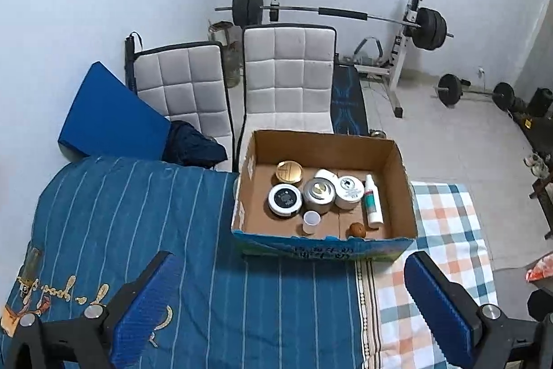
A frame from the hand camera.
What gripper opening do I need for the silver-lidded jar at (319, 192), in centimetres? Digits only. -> 6.7
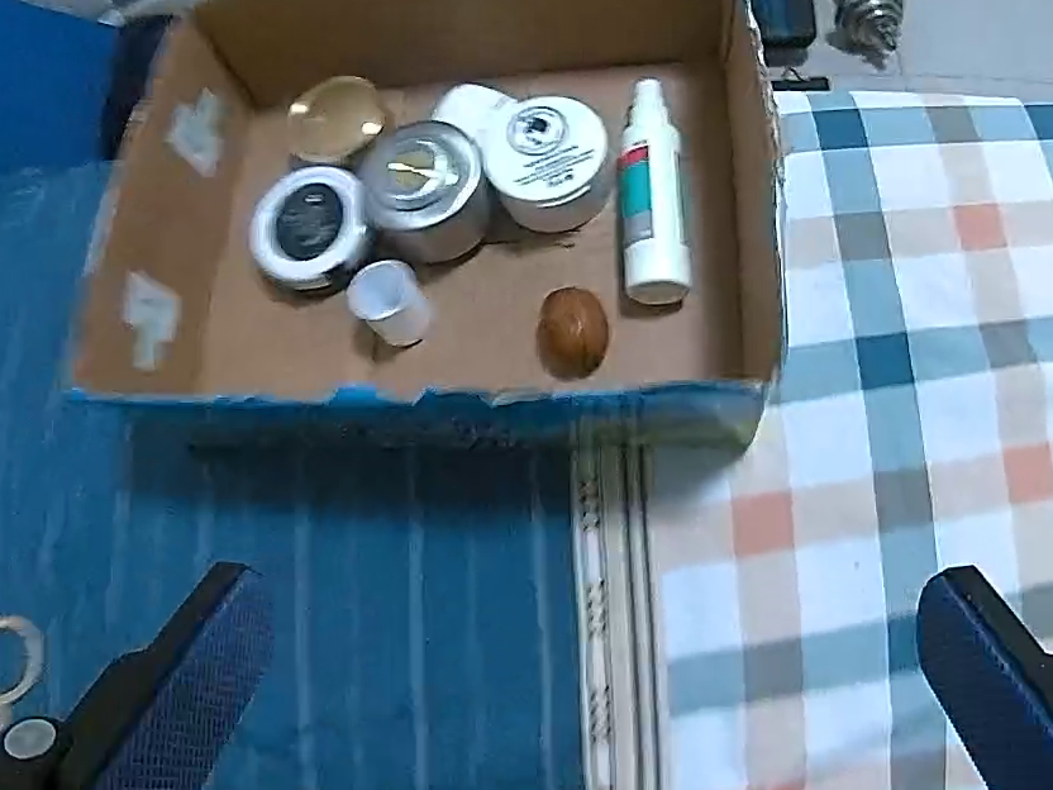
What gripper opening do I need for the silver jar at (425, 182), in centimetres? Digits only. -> 6.3
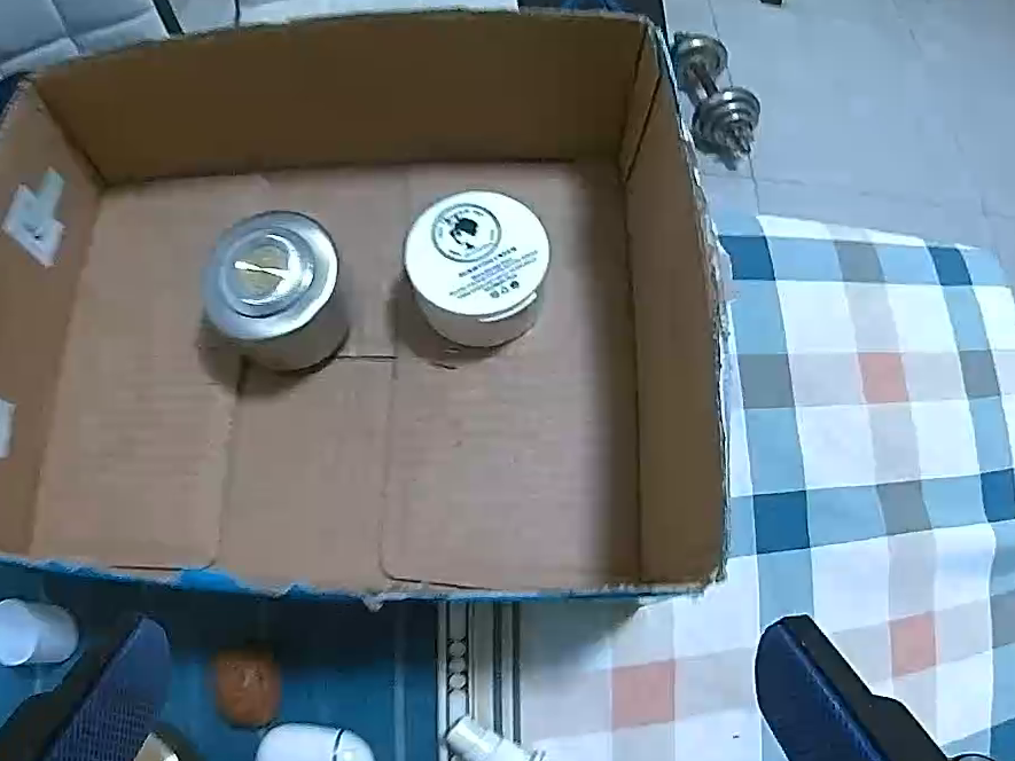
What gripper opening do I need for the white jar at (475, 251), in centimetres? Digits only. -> 6.3
